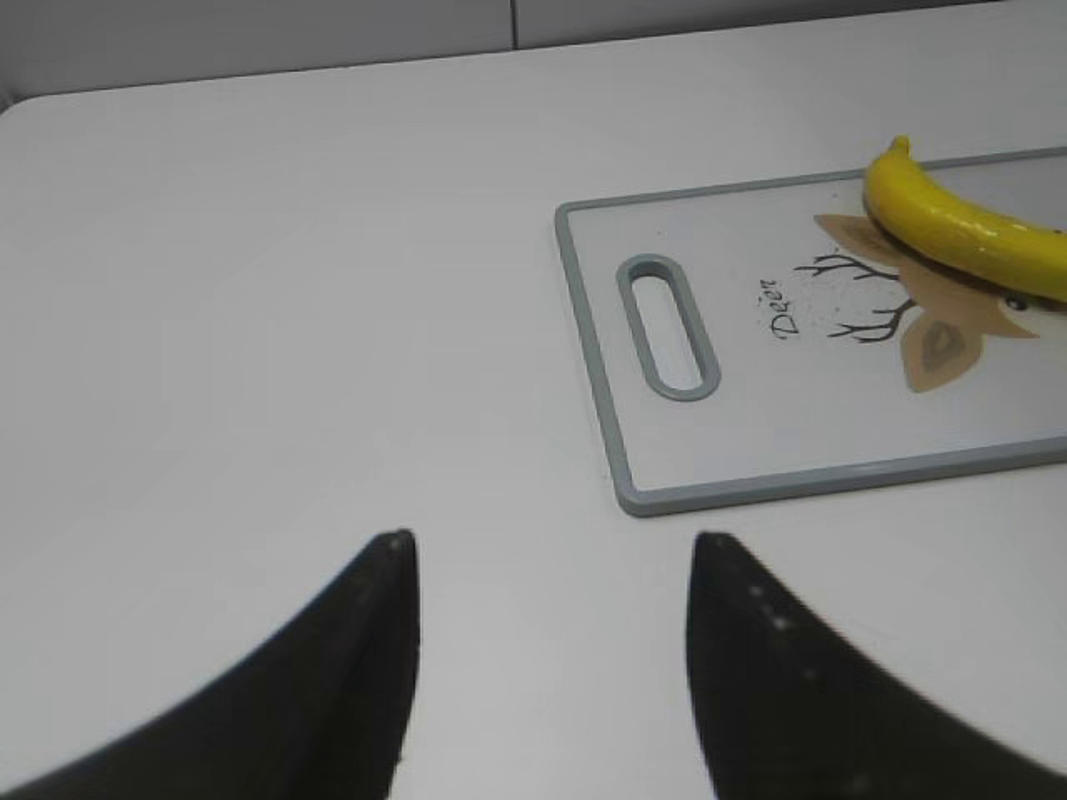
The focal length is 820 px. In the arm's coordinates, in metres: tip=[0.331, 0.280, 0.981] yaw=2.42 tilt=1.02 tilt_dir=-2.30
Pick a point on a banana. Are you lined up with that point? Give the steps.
Banana: at (1017, 254)
Going straight down, the gripper lands: below the picture
Error right in the picture ≈ 0.247 m
Error up in the picture ≈ 0.268 m
Picture right, in the arm's axes = (cos(yaw), sin(yaw)) = (cos(2.42), sin(2.42)) = (-0.751, 0.661)
Picture up, in the arm's axes = (-sin(yaw), cos(yaw)) = (-0.661, -0.751)
Move = error right × picture right + error up × picture up = 0.247 × (-0.751, 0.661) + 0.268 × (-0.661, -0.751) = (-0.363, -0.038) m
New position = tip + move = (0.331, 0.280) + (-0.363, -0.038) = (-0.032, 0.242) m
Length of the move = √((-0.363)² + (-0.038)²) = 0.365 m
Lined up (within 0.02 m)? 0.365 ≥ 0.02, so no
